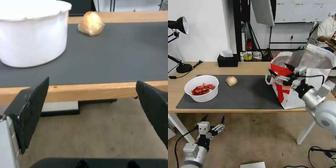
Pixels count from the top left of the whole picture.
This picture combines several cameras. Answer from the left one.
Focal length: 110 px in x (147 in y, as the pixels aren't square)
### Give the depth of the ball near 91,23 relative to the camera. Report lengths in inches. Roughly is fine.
16

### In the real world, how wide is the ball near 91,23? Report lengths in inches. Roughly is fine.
3

